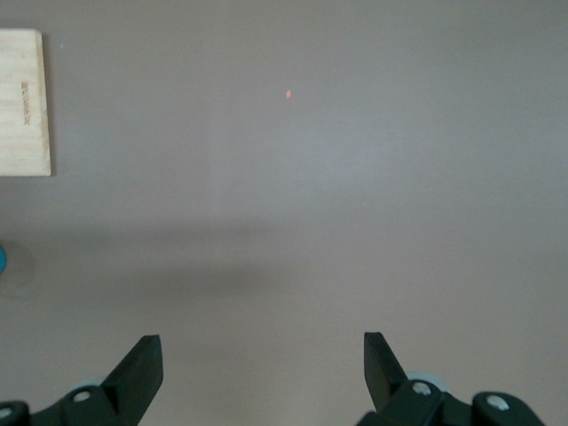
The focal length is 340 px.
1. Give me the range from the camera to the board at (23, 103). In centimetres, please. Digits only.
56.2
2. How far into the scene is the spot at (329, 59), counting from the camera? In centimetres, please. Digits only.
58.2
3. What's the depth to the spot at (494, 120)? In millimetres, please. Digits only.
591
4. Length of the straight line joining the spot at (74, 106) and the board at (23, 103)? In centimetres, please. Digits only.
7.3
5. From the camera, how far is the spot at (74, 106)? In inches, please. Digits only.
23.1
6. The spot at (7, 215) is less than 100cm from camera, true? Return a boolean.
true
